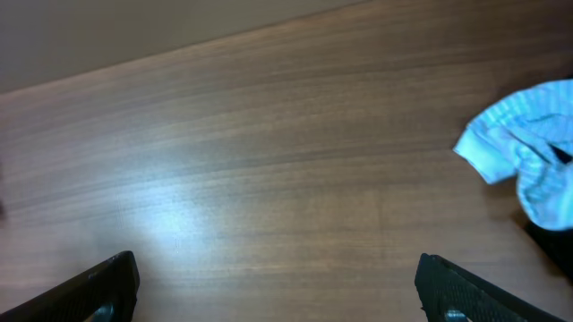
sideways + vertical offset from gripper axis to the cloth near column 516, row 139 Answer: 0.261m to the right; 0.043m down
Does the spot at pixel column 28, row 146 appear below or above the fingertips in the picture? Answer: above
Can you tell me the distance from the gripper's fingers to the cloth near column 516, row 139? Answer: ~0.354m
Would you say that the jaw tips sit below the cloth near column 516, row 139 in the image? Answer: yes
